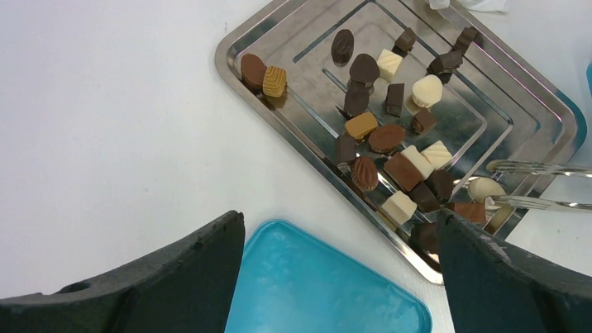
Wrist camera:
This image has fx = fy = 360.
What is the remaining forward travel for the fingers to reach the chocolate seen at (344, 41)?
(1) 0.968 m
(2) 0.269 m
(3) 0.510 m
2
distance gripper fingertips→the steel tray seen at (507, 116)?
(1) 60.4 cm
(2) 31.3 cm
2
